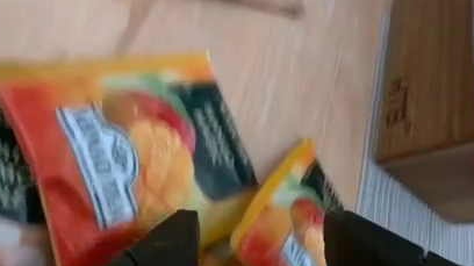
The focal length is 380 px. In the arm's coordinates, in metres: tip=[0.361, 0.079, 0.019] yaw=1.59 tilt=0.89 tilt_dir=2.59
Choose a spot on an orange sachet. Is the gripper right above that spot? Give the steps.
Orange sachet: at (287, 251)
Where the gripper would land: (222, 228)
Offset right in the picture ≈ 0.023 m
Offset up in the picture ≈ -0.006 m
Picture right, in the arm's axes = (cos(yaw), sin(yaw)) = (cos(1.59), sin(1.59)) = (-0.019, 1.000)
Picture up, in the arm's axes = (-sin(yaw), cos(yaw)) = (-1.000, -0.019)
Move = offset right * picture right + offset up * picture up = 0.023 * (-0.019, 1.000) + (-0.006) * (-1.000, -0.019) = (0.006, 0.023) m
Target = tip + move = (0.361, 0.079) + (0.006, 0.023) = (0.367, 0.102) m
Distance to move = sqrt(0.006^2 + 0.023^2) = 0.024 m
Lined up (within 0.02 m)? 0.024 >= 0.02, so no
